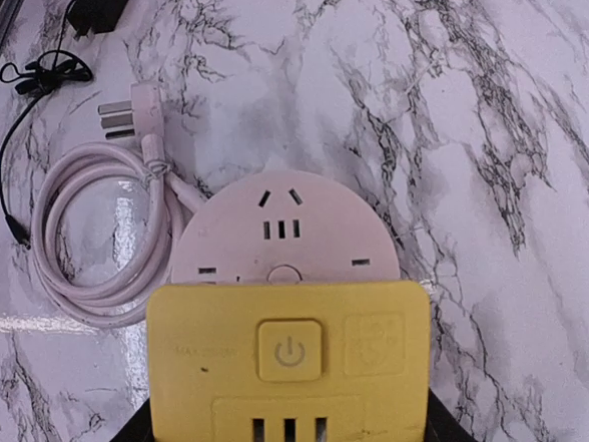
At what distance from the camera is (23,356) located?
16.0cm

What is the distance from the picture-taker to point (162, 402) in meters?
0.062

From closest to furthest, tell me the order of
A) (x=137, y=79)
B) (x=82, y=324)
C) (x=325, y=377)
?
1. (x=325, y=377)
2. (x=82, y=324)
3. (x=137, y=79)

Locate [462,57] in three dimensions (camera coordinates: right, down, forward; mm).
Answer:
(118, -113, 204)

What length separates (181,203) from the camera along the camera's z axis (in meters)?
0.173

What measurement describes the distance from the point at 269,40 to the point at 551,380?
0.923ft

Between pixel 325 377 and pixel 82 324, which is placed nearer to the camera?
pixel 325 377

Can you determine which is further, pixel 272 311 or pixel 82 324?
pixel 82 324

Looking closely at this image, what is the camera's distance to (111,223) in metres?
0.180

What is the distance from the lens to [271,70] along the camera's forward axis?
0.200 meters

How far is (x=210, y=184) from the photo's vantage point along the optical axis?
0.604 ft

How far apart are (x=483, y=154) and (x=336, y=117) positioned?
3.69 inches

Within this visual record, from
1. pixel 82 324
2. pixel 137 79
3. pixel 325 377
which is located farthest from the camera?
pixel 137 79

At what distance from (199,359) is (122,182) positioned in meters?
0.155

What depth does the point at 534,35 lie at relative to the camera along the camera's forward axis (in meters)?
0.213

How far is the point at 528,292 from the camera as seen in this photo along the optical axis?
6.67 inches

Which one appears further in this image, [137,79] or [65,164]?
[137,79]

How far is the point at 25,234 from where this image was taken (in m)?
0.176

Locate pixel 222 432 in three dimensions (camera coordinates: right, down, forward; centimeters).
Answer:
(-1.4, 4.3, 6.1)

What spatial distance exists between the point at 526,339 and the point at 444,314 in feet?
0.196

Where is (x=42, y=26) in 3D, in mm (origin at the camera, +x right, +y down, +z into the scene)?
(-227, -178, 221)

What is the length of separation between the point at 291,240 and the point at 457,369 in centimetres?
11.5

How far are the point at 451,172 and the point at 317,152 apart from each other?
7.9 centimetres
